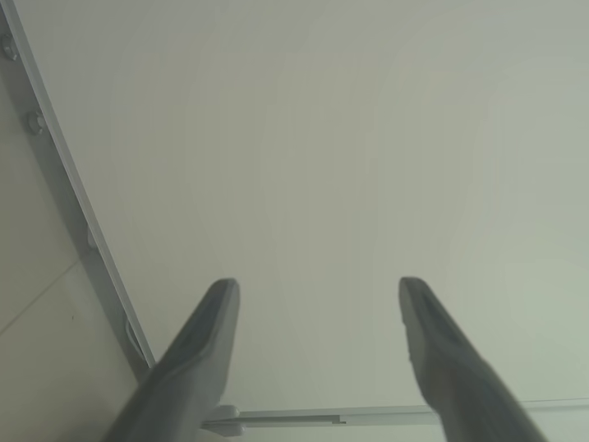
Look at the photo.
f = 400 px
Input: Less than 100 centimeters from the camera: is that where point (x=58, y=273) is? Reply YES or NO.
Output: YES
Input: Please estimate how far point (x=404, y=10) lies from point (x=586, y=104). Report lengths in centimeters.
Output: 29.0 centimeters
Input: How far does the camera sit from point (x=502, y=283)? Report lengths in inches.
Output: 28.3 inches
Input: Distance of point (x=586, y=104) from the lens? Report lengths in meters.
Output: 0.535 meters
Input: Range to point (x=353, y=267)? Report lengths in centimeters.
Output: 75.1 centimeters
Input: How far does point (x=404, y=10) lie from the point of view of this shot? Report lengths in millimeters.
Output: 517 millimeters
